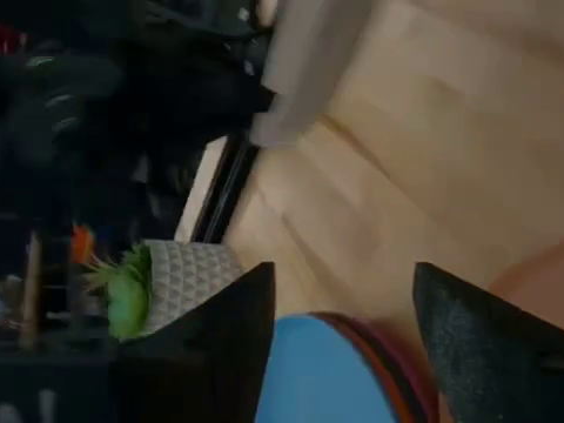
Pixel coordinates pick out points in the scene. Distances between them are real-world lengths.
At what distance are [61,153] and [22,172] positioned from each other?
0.84 inches

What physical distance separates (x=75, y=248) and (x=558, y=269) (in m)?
3.13

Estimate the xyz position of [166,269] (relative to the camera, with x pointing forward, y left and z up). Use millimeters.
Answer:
(515, 151, -77)

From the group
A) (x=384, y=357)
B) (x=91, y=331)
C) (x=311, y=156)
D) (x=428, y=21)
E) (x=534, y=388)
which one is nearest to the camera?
(x=534, y=388)

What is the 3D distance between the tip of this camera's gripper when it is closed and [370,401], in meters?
0.17

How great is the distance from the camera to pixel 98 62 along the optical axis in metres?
0.22

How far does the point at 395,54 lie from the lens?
35.5 centimetres

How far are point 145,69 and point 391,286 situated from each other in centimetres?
24.8

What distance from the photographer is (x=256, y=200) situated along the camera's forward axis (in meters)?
0.55

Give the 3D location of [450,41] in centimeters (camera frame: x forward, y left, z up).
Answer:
(30.4, -14.0, 14.2)

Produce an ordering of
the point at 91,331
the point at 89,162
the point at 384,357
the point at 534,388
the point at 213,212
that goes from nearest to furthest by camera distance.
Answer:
the point at 534,388
the point at 89,162
the point at 384,357
the point at 213,212
the point at 91,331

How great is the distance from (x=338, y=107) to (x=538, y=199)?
0.24m

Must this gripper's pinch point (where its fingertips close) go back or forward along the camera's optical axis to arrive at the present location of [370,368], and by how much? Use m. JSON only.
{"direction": "forward", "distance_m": 0.116}

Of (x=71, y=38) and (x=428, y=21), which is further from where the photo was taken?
(x=428, y=21)

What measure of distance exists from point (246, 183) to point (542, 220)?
0.42 meters

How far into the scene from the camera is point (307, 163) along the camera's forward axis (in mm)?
456

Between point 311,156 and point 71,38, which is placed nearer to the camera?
point 71,38

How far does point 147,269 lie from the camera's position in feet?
1.69

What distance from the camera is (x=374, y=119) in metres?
0.37

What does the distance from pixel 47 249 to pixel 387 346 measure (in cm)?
388.2

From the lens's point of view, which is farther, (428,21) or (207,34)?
(428,21)

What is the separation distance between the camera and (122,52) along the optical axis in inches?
8.71

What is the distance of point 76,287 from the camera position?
3.35 metres

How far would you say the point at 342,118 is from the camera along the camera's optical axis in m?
0.41

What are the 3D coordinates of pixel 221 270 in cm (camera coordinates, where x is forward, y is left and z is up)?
(55.4, 8.5, -8.5)

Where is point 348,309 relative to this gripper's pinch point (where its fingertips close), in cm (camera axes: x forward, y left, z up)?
(25.8, -4.5, -7.6)

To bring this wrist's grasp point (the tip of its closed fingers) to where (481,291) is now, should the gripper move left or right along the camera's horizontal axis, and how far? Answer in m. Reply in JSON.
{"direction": "right", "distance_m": 0.024}
